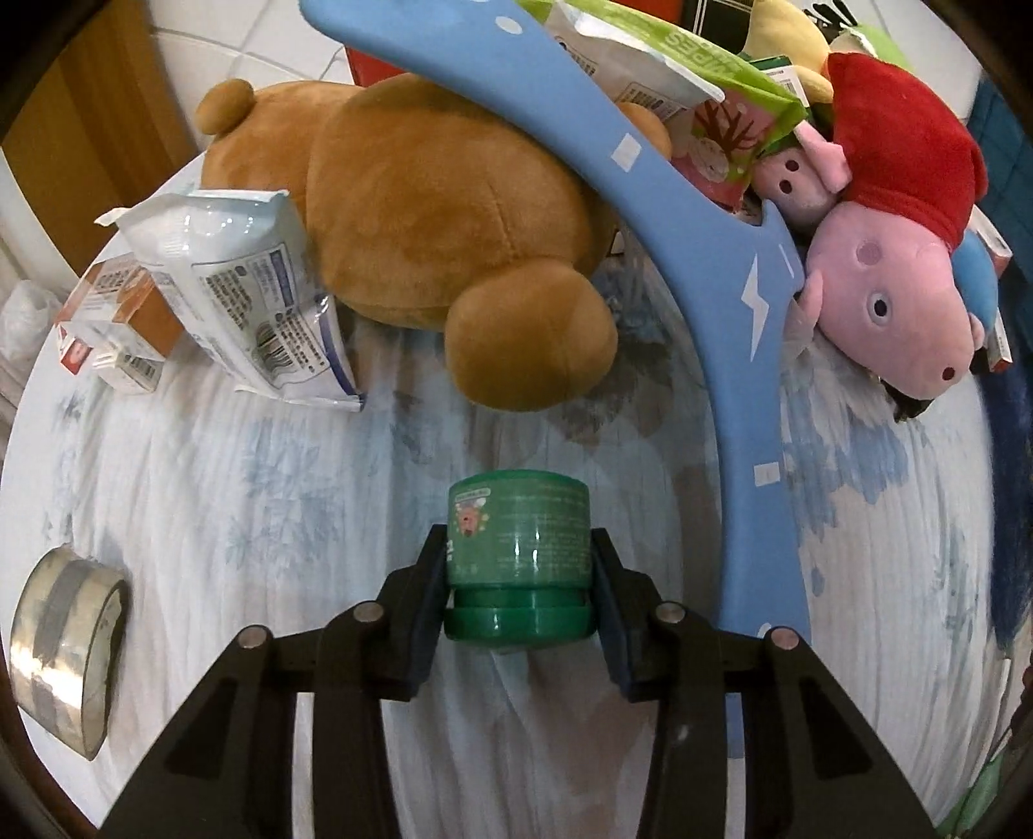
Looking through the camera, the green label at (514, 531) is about 9.1 cm away.
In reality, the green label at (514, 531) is 3.6 cm wide.
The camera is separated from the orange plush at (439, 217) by 7.7 cm.
